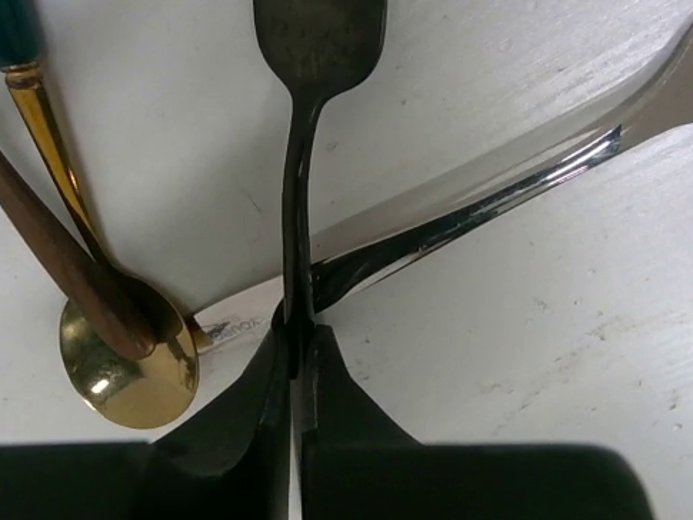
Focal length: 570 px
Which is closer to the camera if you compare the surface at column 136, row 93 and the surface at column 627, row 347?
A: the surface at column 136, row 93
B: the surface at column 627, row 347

A

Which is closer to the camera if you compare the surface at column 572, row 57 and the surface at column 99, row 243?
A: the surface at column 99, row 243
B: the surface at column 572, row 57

B

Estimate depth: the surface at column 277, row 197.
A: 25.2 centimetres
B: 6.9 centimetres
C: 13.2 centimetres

C

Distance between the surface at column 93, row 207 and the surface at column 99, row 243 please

0.9 centimetres.

